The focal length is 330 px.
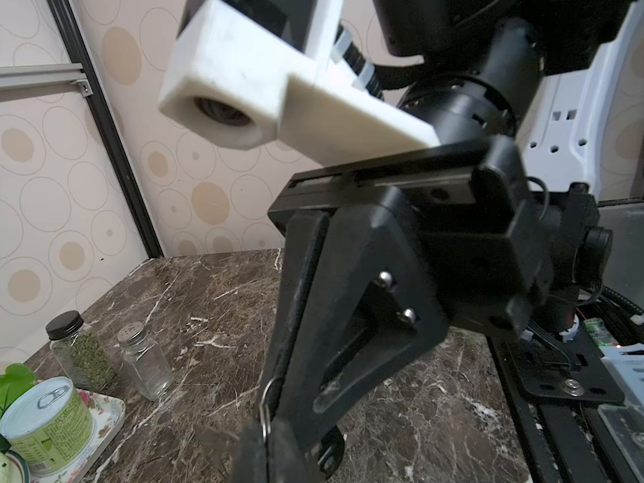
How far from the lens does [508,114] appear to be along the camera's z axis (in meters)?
0.162

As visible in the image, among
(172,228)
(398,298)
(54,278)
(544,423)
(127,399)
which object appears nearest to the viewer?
(398,298)

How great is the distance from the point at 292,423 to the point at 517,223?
9.2cm

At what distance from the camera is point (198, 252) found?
84.2 cm

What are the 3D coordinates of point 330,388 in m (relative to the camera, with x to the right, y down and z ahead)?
(0.002, 0.052, 0.123)

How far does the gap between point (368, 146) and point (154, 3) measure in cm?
72.2

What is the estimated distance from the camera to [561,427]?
0.310m

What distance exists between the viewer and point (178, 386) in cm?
39.3

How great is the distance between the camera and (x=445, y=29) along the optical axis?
0.148 meters

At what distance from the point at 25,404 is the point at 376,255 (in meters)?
0.433

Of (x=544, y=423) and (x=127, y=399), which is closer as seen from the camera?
(x=544, y=423)

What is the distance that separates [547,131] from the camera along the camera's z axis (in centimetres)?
34.0

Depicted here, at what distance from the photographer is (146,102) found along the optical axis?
69.7 cm

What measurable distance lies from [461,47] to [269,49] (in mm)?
115

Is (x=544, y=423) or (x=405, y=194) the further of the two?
(x=544, y=423)

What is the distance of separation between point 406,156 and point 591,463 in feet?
0.989

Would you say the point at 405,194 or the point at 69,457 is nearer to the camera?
the point at 405,194

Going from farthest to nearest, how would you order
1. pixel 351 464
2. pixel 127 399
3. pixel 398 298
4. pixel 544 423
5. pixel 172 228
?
1. pixel 172 228
2. pixel 127 399
3. pixel 544 423
4. pixel 351 464
5. pixel 398 298

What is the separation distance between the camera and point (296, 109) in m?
0.105

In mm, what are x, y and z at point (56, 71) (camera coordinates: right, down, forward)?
(-545, -328, 596)

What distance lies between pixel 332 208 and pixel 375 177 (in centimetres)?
2.2

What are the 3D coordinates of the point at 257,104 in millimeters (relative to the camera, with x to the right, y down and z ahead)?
(-17, -33, 84)

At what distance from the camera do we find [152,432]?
13.28 inches
